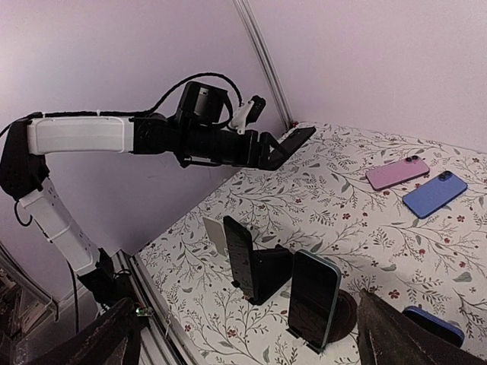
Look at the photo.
fingertip-to-black phone stand at <344, 321> lateral offset: Right: 14.7 centimetres.
